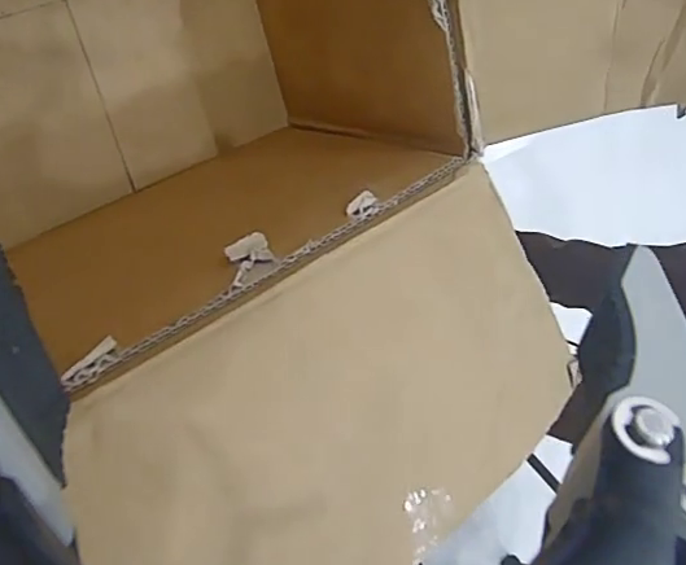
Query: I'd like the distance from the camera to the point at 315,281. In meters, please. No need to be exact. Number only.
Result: 0.24
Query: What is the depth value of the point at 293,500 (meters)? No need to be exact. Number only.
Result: 0.23
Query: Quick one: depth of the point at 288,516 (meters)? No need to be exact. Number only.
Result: 0.23
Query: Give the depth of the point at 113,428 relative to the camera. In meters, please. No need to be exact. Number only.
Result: 0.20
